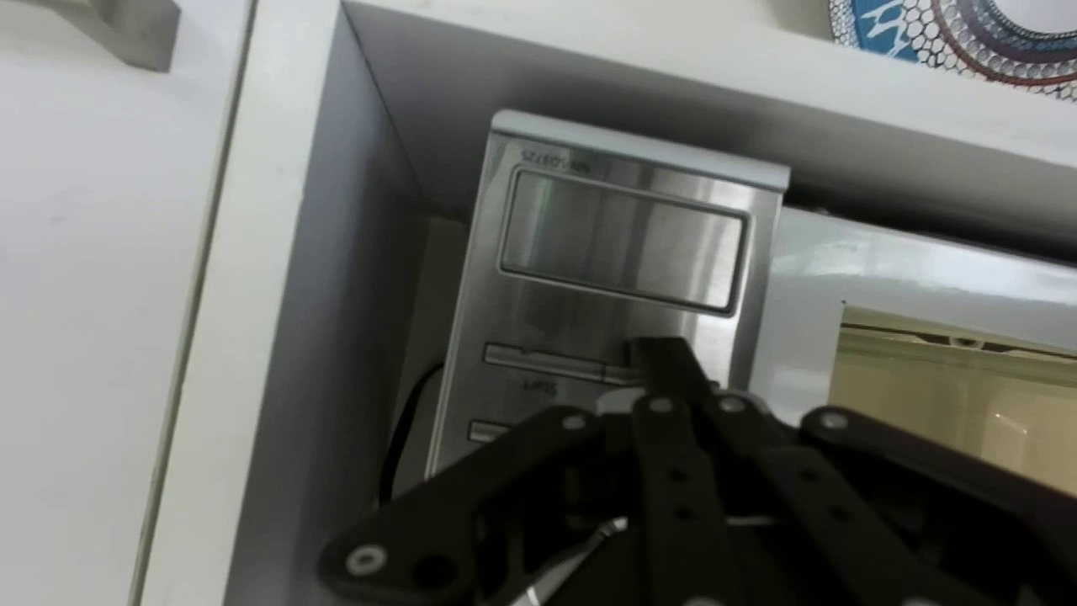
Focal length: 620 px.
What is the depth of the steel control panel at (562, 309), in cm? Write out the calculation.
True size ≈ 8.4 cm
Opposite edges: (459, 290), (752, 346)
Size in pixels = √((752 − 459)² + (346 − 290)²) = 298 px
Distance = focal length × true size ÷ size in pixels = 620 × 8.4 ÷ 298 = 17.5 cm
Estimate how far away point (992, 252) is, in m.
0.22
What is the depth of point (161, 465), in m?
0.15
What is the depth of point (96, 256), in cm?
14.7
